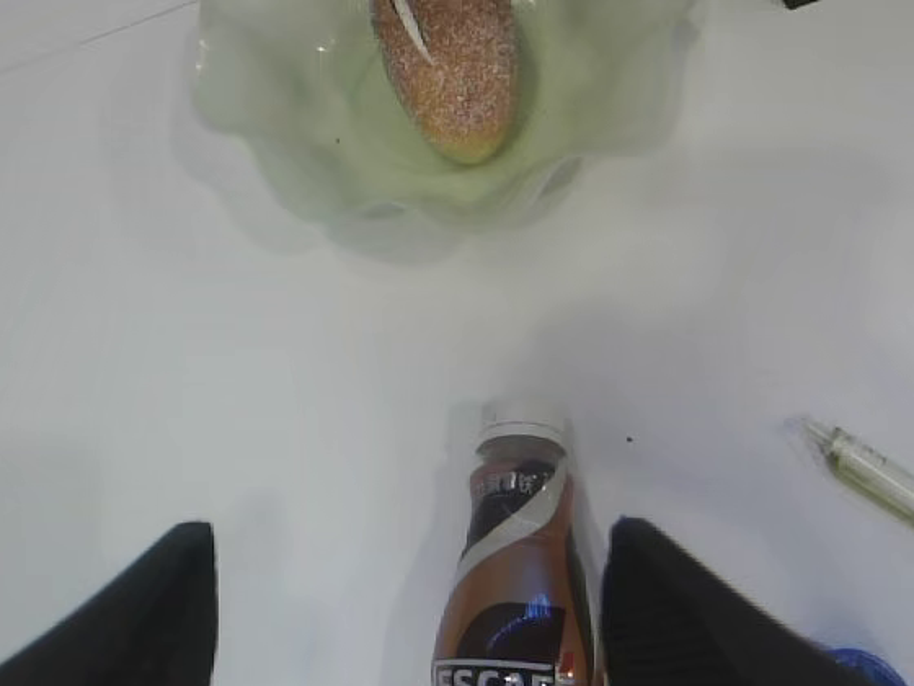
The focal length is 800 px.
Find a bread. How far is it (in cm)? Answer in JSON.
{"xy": [451, 49], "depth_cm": 33.4}
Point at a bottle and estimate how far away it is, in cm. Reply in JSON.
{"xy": [513, 662], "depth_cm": 24.1}
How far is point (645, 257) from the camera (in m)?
0.346
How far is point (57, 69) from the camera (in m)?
0.449
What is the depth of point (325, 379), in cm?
34.9
